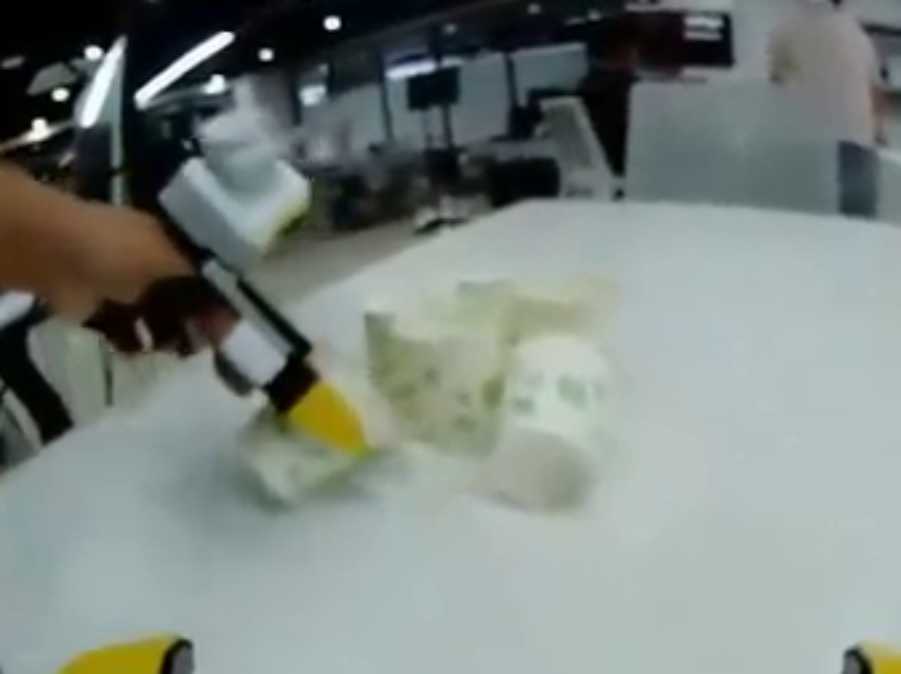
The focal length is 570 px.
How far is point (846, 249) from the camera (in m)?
0.71
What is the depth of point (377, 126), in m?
5.02
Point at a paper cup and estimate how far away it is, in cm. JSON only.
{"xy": [555, 408], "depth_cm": 29.1}
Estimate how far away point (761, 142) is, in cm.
95.6
